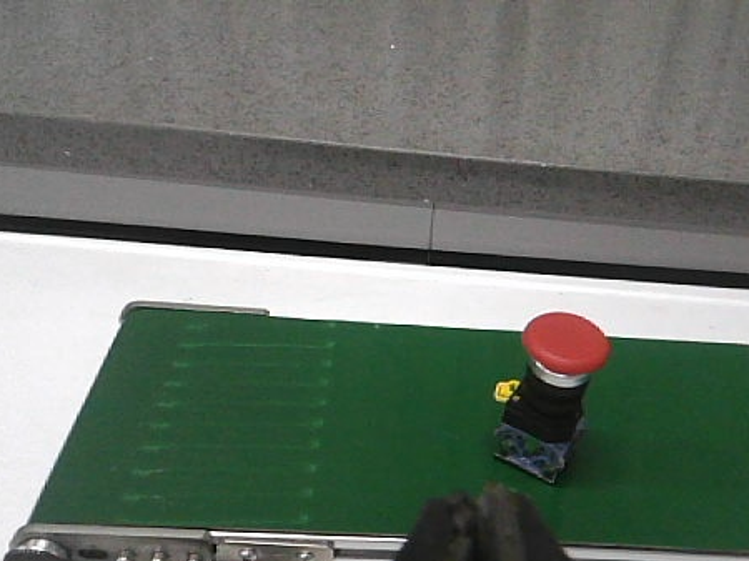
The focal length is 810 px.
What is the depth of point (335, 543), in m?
0.355
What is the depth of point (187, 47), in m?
0.666
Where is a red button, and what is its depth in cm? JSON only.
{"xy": [566, 345], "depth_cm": 34.4}
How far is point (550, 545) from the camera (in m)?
0.098
